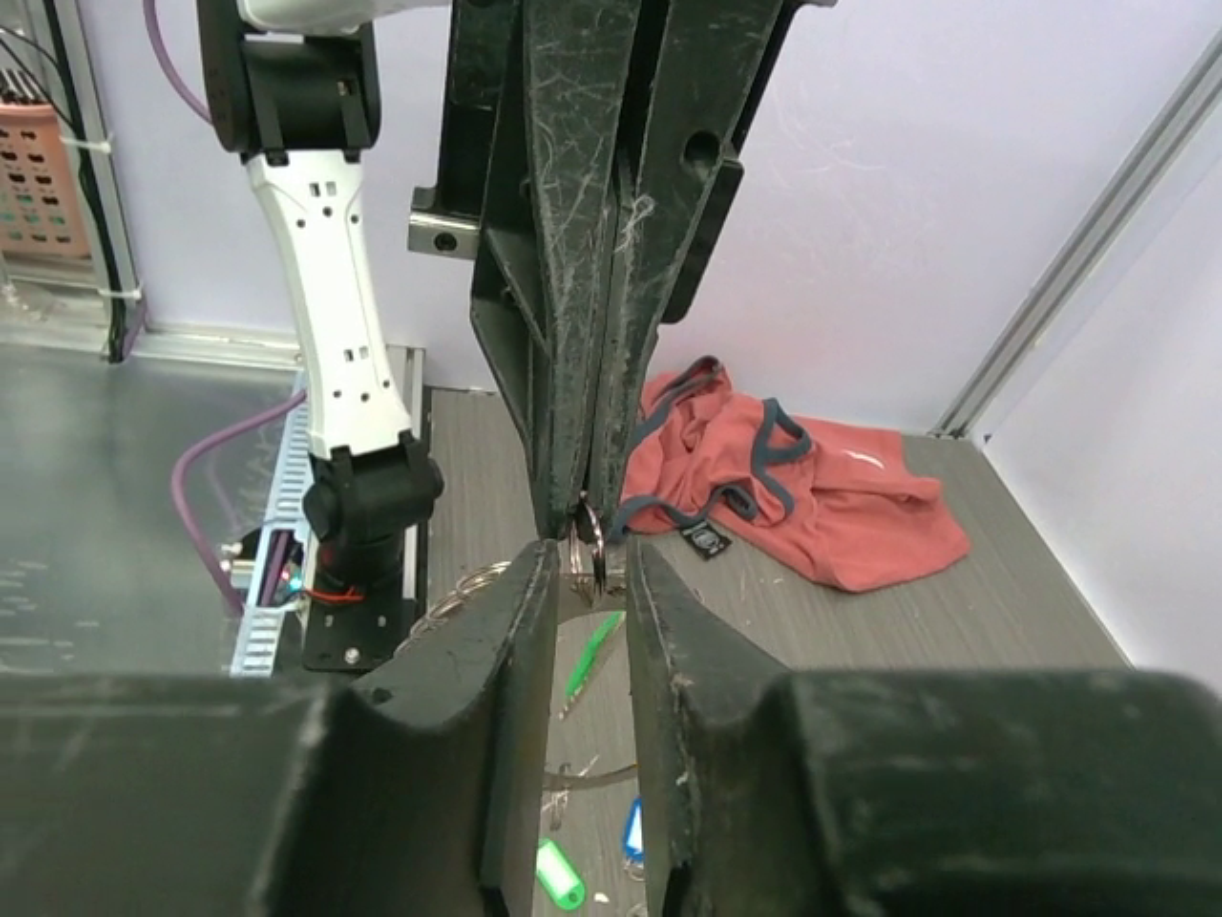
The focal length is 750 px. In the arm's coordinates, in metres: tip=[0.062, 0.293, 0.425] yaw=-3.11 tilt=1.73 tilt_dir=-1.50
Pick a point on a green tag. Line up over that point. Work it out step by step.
Green tag: pixel (562, 883)
Going straight down, the gripper lands at: (589, 556)
Gap right in the image ≈ 0.078 m (as if seen from straight overhead; perspective puts the point's pixel left of the landing spot)
Gap up in the image ≈ 0.087 m (as if seen from straight overhead; perspective puts the point's pixel below the landing spot)
Image right, in the arm's axes = (cos(yaw), sin(yaw)) = (cos(-3.11), sin(-3.11)) = (-1.000, -0.032)
Image up, in the arm's axes = (-sin(yaw), cos(yaw)) = (0.032, -1.000)
Move = gap right × image right + gap up × image up = 0.078 × (-1.000, -0.032) + 0.087 × (0.032, -1.000) = (-0.075, -0.089) m
Goal = tip + move = (0.062, 0.293) + (-0.075, -0.089) = (-0.013, 0.204) m
Distance to move = √((-0.075)² + (-0.089)²) = 0.116 m
Lined up to begin with (within 0.02 m)? 0.116 ≥ 0.02, so no
